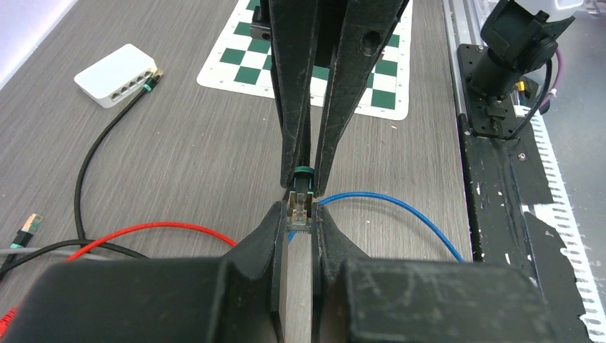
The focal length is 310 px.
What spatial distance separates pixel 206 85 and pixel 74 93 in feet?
0.66

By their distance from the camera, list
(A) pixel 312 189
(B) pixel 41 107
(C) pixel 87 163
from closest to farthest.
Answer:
(A) pixel 312 189
(C) pixel 87 163
(B) pixel 41 107

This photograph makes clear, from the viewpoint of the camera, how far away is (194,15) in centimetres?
57.9

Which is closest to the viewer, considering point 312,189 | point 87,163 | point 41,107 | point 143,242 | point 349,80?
point 349,80

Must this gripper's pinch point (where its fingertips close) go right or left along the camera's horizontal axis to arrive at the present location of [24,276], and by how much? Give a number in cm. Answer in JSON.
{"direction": "left", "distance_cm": 2.7}

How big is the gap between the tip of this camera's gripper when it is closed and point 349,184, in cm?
27.2

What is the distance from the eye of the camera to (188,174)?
0.41m

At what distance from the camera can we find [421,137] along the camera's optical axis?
0.46m

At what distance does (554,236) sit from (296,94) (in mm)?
415

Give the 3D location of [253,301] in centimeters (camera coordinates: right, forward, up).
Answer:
(-1.0, 6.2, -2.6)

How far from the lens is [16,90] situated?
18.64 inches

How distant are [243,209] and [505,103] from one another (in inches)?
16.98

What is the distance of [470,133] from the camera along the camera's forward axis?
45.9 centimetres

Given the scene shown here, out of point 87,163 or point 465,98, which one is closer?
point 87,163

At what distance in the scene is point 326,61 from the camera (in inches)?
5.40

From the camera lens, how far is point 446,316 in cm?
3.0

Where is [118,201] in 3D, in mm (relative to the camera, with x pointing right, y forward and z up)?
(-234, 390, -37)

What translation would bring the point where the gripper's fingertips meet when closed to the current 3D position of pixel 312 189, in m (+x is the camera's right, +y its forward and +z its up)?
(0.008, 0.009, 0.010)

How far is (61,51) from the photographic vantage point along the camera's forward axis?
519mm

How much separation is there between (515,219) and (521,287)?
1.449 ft

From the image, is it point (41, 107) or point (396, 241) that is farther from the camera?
point (41, 107)

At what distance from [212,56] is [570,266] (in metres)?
0.59

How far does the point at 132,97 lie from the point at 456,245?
19.90 inches

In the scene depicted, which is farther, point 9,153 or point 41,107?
point 41,107

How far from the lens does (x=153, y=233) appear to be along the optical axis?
37.1 cm

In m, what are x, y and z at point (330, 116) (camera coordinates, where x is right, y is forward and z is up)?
(0.013, 0.143, 0.026)

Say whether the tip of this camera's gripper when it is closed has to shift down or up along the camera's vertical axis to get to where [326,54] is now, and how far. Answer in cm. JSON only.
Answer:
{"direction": "up", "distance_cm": 7.0}
